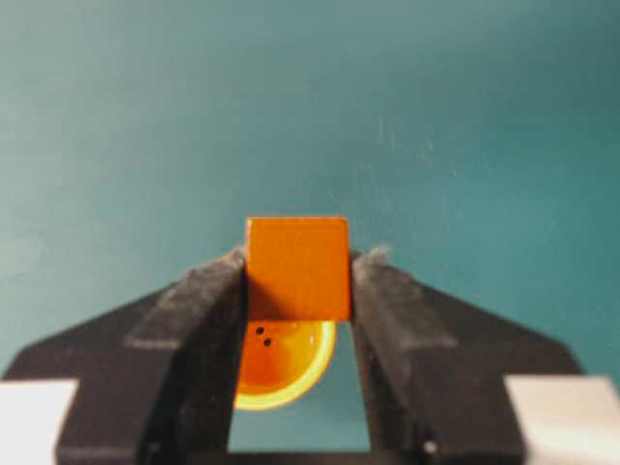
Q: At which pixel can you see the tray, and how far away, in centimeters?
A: I can't spot any tray.
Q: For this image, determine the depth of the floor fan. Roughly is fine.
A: I can't answer that: there isn't a floor fan in the photo.
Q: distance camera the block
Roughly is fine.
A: It's 14 centimeters away.
